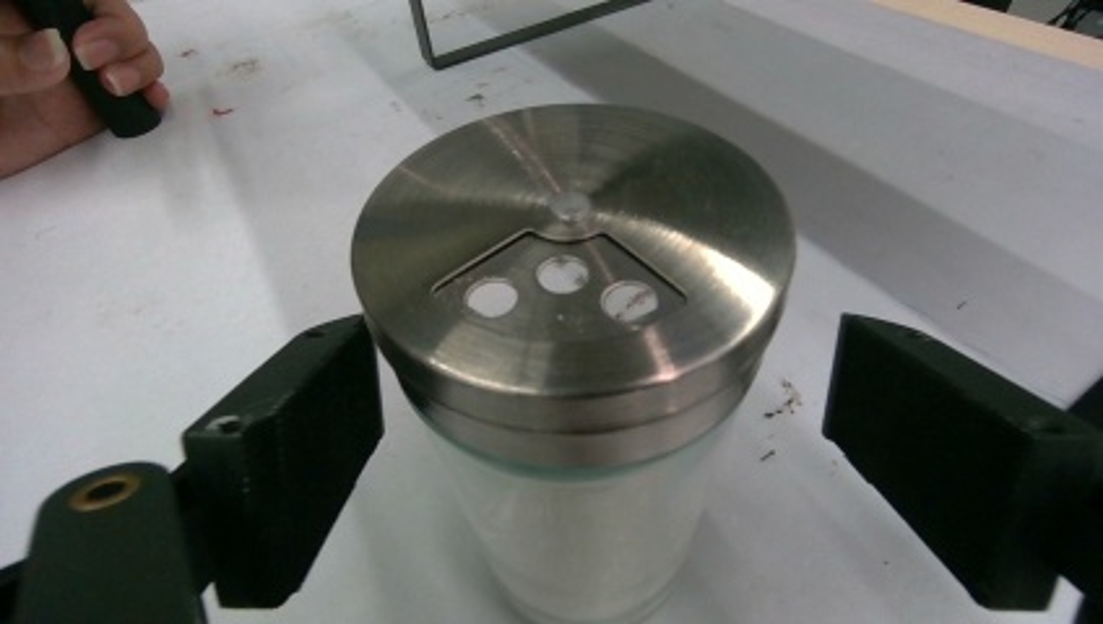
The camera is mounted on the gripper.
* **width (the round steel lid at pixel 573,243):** 1.6 in
